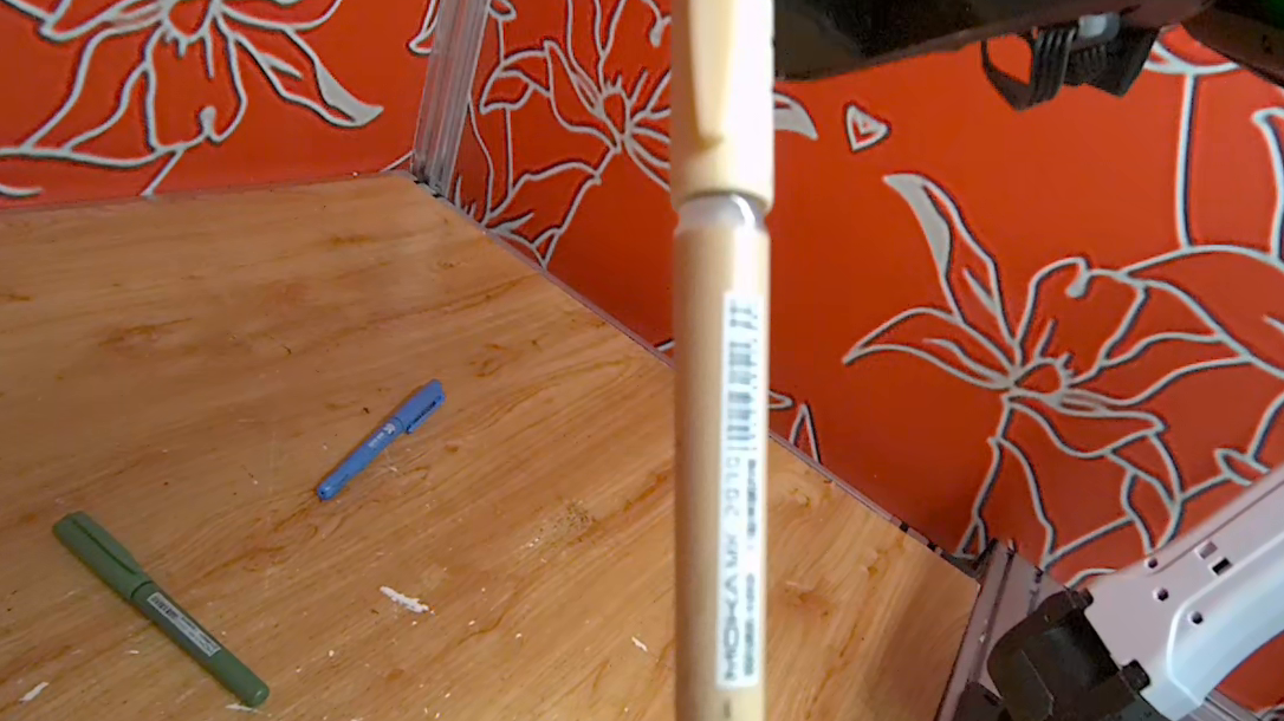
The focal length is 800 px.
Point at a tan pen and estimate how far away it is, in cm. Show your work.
Pixel: (719, 156)
Endpoints: (675, 351), (766, 351)
Span in the image = 766 - 675 = 91 px
Real span ~ 1.1 cm
Distance = focal length * real span / span in the image = 800 * 1.1 / 91 = 9.7 cm
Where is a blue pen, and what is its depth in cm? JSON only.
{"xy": [428, 398], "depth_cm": 57.9}
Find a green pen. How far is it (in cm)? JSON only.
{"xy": [104, 556], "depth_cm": 38.8}
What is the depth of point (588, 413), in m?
0.661
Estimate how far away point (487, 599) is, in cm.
47.3
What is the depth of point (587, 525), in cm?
55.7
